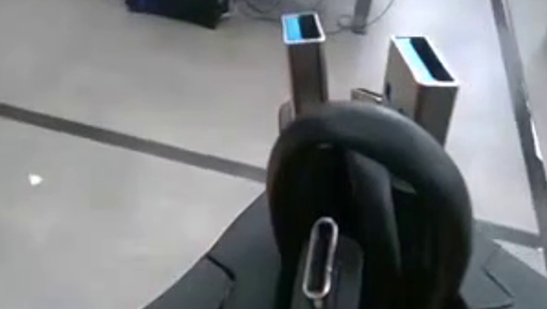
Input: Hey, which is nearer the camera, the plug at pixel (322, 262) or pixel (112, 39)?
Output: The plug at pixel (322, 262).
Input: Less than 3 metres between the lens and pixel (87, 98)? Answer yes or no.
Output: Yes.
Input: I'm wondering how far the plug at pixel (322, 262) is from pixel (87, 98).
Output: About 2.22 metres.
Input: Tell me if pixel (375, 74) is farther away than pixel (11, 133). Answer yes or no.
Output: Yes.
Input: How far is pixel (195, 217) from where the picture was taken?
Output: About 1.79 metres.
